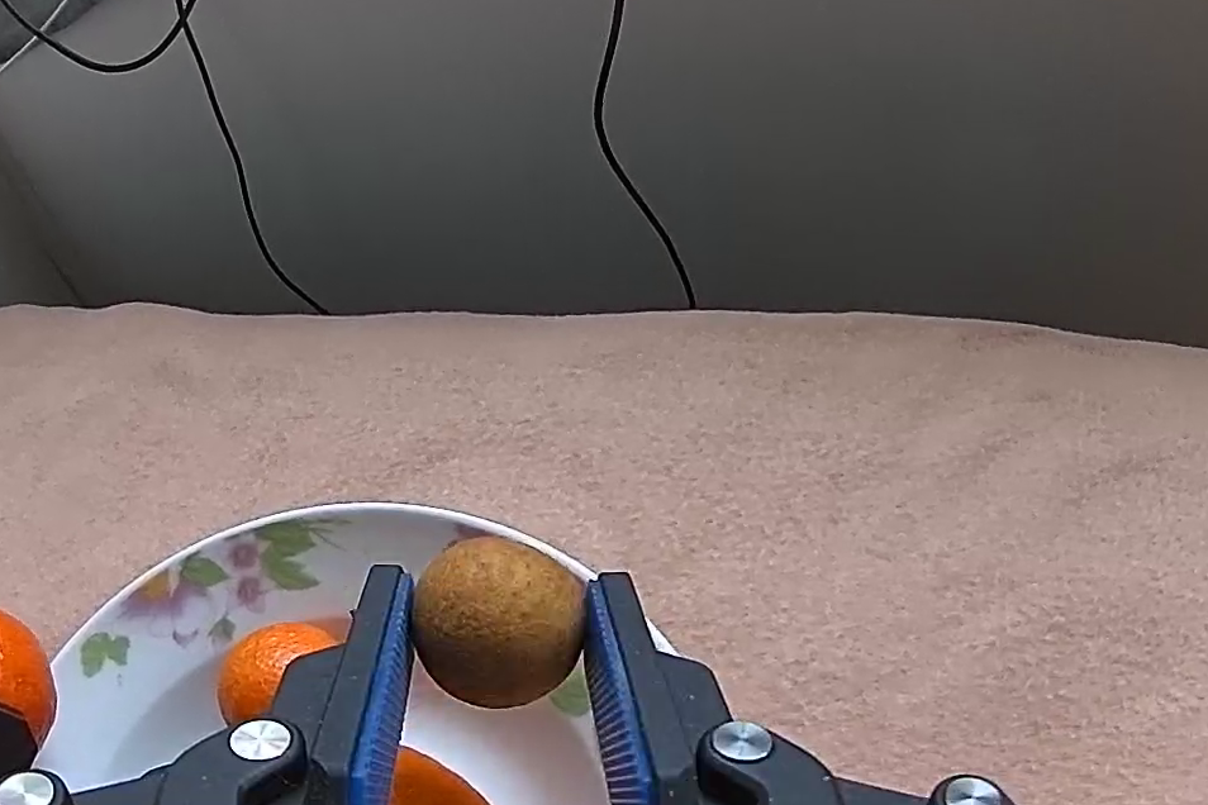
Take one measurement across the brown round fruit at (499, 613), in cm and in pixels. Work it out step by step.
Actual size ≈ 2.6 cm
Opposite edges: (499, 537), (499, 708)
Size in pixels = 708 − 537 = 171 px
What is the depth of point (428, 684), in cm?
17.3
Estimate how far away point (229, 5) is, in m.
0.35
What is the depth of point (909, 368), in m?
0.21
